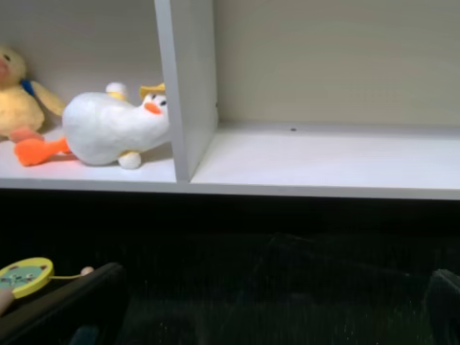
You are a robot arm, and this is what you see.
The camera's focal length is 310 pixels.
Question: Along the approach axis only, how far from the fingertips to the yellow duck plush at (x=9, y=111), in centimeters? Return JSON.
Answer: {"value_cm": 28.2}

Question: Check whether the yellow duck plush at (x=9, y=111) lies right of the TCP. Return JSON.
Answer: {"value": false}

